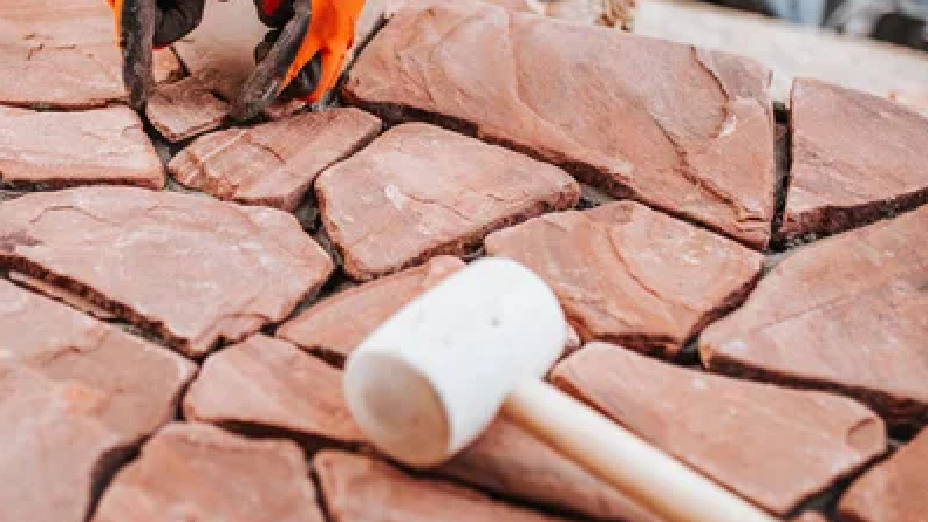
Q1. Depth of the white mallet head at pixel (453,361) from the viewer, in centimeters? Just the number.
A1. 75.3

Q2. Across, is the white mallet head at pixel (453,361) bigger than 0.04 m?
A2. Yes.

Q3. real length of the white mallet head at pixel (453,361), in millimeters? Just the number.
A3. 122

